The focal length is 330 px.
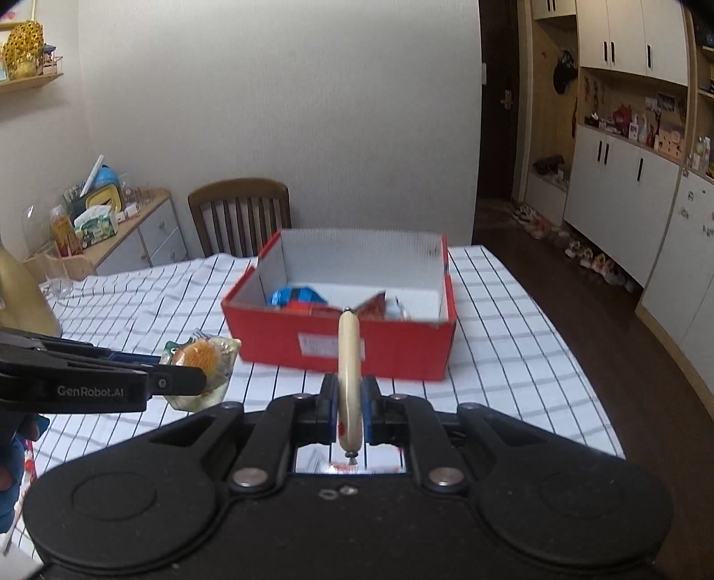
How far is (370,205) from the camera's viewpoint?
1.288 m

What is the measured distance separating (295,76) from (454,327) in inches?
42.50

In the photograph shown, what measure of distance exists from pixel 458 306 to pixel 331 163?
88.0 cm

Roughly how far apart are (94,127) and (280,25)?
86.1 cm

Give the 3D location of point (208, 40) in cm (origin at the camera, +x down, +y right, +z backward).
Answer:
(-94.5, -50.6, -82.8)

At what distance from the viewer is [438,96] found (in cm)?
102.8

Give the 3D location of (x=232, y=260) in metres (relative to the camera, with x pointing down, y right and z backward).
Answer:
(-0.094, -0.251, -0.675)

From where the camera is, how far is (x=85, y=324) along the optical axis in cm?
53.5

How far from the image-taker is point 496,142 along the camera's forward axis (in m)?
2.525

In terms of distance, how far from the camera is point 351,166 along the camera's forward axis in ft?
3.890

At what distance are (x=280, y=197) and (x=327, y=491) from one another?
1.156 m

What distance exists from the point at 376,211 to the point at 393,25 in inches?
29.82

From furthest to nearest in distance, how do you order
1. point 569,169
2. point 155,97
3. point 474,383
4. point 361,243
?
point 569,169 > point 155,97 > point 361,243 > point 474,383

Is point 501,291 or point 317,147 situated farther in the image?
point 317,147

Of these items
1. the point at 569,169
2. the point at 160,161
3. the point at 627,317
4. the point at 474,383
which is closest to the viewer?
the point at 474,383

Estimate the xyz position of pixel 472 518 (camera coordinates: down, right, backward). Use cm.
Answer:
(3.6, 2.1, -4.5)

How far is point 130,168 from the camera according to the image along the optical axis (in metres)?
1.072

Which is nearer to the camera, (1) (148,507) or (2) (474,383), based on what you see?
(1) (148,507)

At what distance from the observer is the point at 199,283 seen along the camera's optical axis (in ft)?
2.020

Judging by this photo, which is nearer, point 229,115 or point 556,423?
point 556,423

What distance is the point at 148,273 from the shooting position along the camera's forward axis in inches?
26.47

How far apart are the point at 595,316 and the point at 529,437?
6.620 ft

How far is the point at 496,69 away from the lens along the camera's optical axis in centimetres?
212.1
